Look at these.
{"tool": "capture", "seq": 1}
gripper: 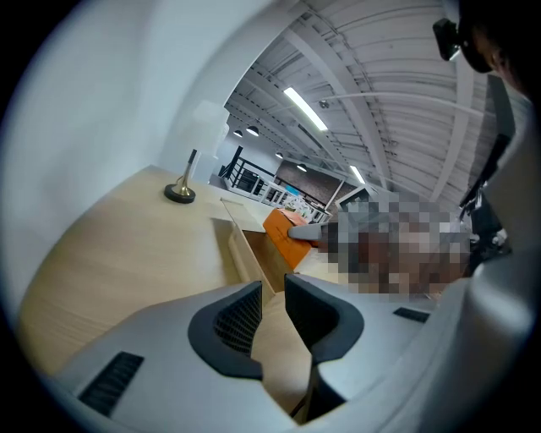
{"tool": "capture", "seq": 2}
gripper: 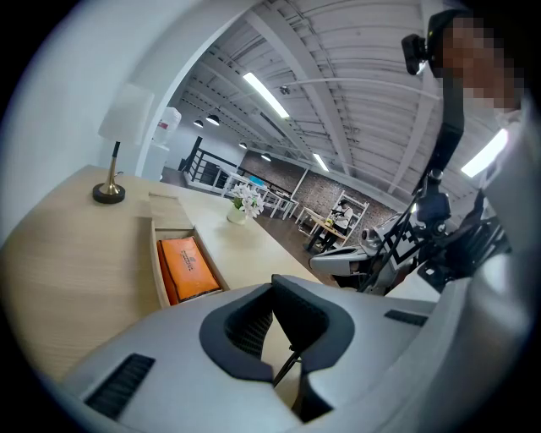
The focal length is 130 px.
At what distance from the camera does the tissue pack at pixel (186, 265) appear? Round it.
20 cm

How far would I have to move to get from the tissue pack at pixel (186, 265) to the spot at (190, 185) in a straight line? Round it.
338 cm

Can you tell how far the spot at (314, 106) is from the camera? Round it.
209 cm

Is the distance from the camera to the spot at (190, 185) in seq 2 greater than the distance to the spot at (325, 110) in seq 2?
yes

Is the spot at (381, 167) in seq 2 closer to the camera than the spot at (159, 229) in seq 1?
no

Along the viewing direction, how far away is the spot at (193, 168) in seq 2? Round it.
302 cm

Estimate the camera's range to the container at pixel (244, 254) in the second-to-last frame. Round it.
29 cm

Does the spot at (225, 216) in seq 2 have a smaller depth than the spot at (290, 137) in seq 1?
yes

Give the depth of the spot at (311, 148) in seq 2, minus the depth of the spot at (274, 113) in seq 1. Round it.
60 cm

